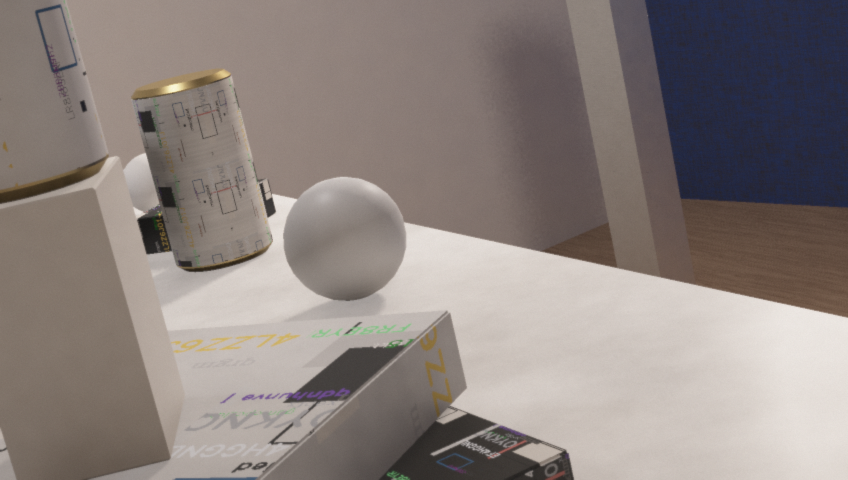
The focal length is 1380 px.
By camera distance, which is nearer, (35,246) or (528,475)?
(35,246)

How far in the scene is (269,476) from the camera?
1.375 ft

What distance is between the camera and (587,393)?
54.4 cm

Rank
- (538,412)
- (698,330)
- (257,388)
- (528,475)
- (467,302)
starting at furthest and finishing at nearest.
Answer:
(467,302), (698,330), (538,412), (257,388), (528,475)

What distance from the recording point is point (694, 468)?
45.8cm

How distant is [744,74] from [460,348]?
12.389 ft

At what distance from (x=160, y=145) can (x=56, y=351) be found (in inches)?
17.86

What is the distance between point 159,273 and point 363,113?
3043mm

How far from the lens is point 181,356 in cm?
55.8

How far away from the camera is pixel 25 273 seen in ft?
1.403

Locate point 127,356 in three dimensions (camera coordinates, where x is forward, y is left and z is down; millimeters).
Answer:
(436, 94, 37)

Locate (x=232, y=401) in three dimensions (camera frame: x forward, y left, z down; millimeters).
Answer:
(489, 68, 57)

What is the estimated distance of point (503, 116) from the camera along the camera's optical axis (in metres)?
4.244

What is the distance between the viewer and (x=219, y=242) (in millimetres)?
885

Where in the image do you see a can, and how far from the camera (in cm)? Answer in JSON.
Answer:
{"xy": [202, 170], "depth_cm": 87.4}

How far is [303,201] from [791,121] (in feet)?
11.917

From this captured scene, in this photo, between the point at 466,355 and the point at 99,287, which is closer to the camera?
the point at 99,287

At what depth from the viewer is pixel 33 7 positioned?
0.424 m
